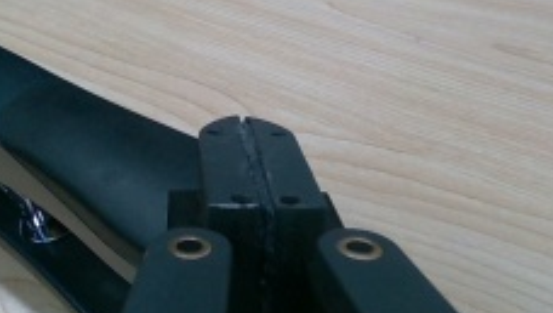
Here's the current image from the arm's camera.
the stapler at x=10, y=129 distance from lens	6 inches
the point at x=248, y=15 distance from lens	12 inches
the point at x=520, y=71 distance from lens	10 inches
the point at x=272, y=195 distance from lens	3 inches
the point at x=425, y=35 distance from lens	11 inches
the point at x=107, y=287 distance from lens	7 inches
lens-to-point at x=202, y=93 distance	10 inches
